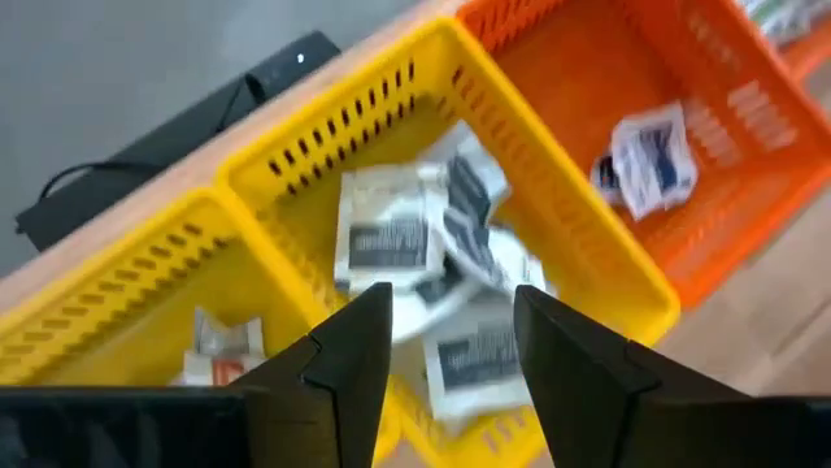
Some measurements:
**The gripper tips — how far from the packet @ [653, 163]? Round it. Answer in a sentence.**
Distance from the claw tips to the packet @ [653, 163] is estimated at 6in.

